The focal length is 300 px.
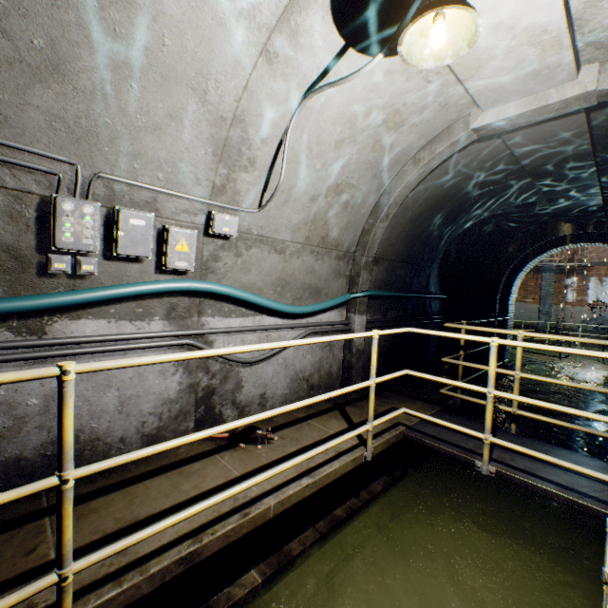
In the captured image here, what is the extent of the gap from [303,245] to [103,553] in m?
3.42

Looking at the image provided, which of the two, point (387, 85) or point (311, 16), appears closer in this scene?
point (311, 16)

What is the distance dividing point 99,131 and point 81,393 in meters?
2.11

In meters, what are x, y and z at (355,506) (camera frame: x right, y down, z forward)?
(0.56, 2.21, 3.31)

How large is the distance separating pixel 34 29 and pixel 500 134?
15.4 feet

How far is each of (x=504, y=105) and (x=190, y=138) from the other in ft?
11.0

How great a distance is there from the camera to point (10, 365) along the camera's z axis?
2262 mm

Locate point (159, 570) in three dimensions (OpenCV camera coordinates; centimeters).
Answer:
(-83, 153, 175)

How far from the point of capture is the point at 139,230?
8.53 feet

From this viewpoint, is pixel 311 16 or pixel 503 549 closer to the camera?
pixel 311 16

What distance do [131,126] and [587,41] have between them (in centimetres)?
386

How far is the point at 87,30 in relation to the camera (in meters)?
1.93

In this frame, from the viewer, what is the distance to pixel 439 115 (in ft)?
11.8

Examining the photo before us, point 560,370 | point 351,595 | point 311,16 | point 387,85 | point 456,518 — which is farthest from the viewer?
point 560,370

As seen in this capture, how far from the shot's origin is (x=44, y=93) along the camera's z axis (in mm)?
2018

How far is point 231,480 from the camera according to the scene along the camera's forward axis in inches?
101

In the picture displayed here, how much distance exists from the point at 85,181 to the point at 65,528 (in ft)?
7.54

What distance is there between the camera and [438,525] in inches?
137

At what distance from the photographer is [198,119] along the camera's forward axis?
2.60 meters

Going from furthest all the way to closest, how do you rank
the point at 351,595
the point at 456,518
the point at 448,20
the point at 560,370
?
the point at 560,370
the point at 456,518
the point at 351,595
the point at 448,20

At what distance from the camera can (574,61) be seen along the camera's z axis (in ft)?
8.86

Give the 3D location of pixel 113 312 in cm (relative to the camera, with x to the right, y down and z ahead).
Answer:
(-169, 7, 270)

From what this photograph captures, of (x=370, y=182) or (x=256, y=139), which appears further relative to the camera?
(x=370, y=182)
